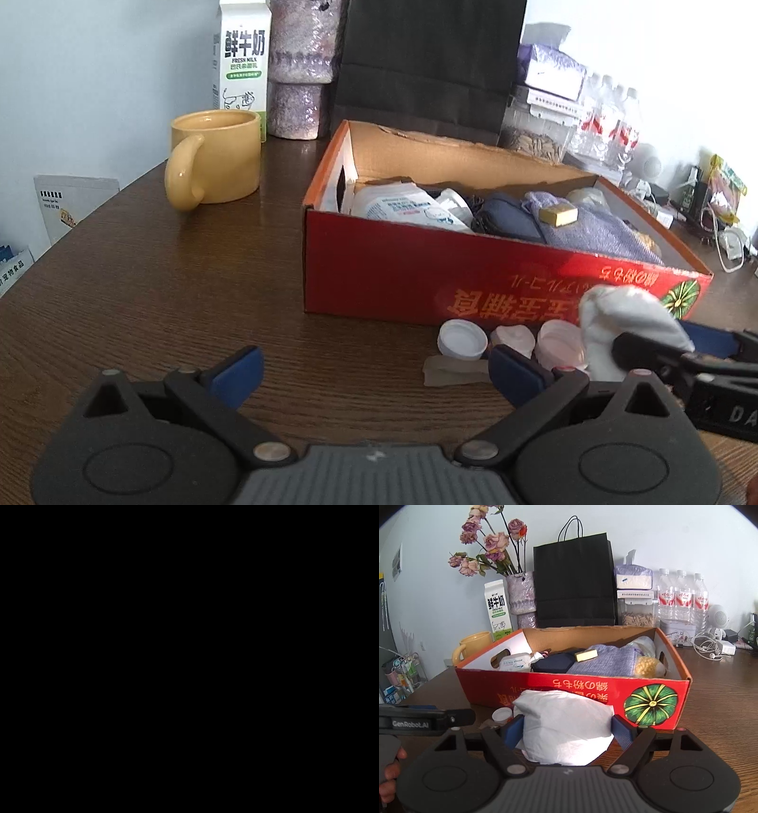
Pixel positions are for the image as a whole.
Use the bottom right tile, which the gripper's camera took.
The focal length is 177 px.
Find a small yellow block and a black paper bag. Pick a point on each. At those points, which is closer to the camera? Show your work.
Small yellow block: at (585, 655), depth ≈ 25.7 cm
Black paper bag: at (574, 583), depth ≈ 47.4 cm
Depths: 25.7 < 47.4
Closer: small yellow block
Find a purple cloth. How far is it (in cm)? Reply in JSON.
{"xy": [606, 661], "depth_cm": 23.3}
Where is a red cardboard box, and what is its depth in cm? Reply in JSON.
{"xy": [580, 690], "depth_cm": 18.5}
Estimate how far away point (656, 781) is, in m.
0.05
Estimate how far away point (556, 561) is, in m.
0.46
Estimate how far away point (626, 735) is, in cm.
10.5
